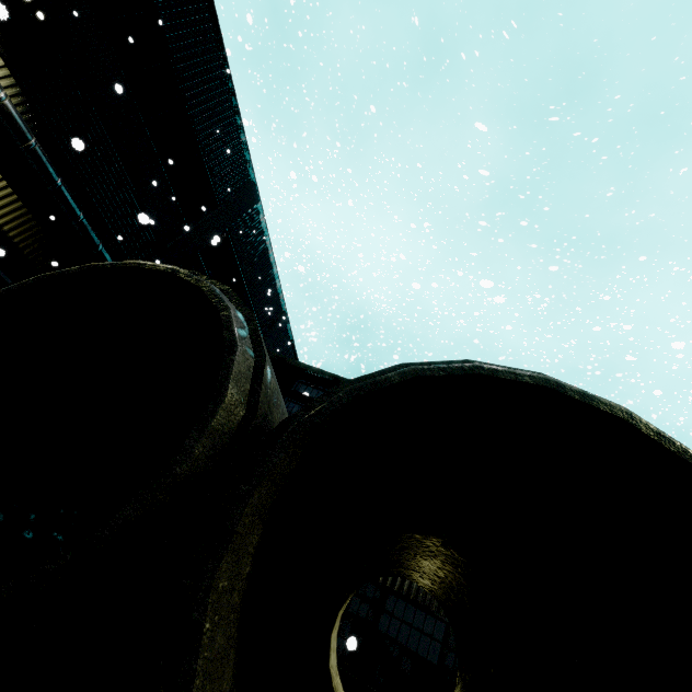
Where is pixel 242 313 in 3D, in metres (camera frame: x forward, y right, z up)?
(2.02, -0.60, 0.19)

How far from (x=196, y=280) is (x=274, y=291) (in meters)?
18.8

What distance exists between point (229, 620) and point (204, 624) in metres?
0.22

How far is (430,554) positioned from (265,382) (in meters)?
3.46

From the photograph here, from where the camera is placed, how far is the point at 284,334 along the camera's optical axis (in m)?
22.9

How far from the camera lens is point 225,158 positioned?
46.3 ft

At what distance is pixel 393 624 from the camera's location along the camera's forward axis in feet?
22.1

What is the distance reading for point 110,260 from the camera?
31.6 ft

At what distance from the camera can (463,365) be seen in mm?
1561

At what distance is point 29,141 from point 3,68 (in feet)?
6.78

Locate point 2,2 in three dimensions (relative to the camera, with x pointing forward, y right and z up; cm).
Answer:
(741, -730, 729)

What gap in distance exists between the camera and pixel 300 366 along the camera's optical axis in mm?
10641

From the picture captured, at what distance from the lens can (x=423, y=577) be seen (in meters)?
5.02

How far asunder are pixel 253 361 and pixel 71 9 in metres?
12.3

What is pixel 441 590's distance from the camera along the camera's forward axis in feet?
15.8

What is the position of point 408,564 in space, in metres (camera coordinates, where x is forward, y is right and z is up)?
(4.73, 0.84, -2.94)

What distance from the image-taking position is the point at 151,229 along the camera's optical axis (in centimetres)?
1209
